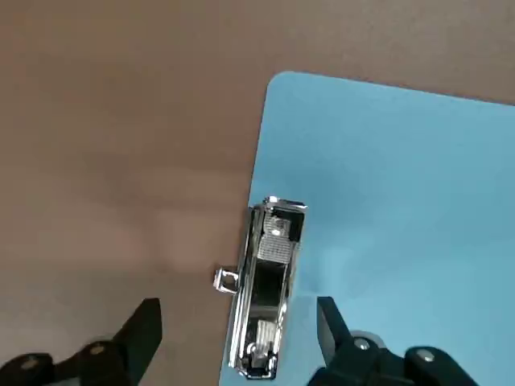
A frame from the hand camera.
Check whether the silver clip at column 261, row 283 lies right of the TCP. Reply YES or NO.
YES
